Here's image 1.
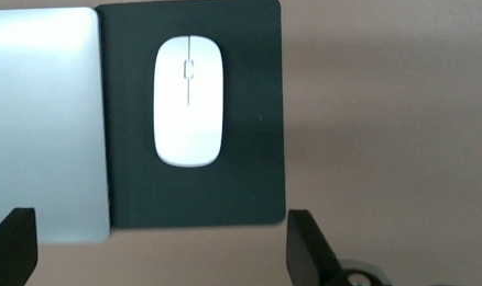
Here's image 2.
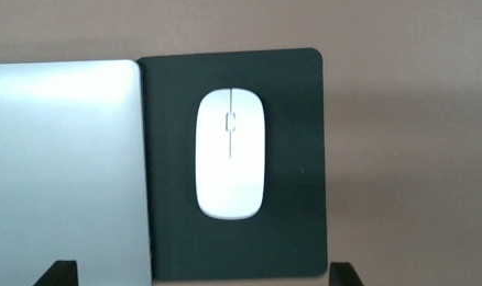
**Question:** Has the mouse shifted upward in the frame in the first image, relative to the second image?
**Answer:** Yes

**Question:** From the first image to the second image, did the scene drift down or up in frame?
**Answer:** Down

